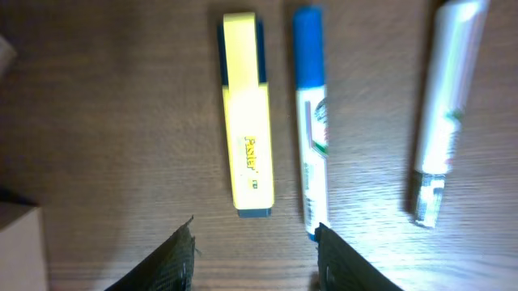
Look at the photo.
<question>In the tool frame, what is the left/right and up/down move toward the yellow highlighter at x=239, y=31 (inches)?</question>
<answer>0.3 in to the left; 2.7 in up</answer>
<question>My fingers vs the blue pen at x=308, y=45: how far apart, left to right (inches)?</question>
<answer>1.0 in to the right</answer>
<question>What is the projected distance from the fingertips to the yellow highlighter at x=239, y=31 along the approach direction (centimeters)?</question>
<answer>7.0 cm</answer>
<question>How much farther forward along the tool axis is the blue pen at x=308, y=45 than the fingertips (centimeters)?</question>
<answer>7.1 cm</answer>
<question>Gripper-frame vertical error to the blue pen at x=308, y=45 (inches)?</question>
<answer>2.4 in up</answer>
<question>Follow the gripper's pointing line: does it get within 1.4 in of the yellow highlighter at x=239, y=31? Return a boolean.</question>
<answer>False</answer>
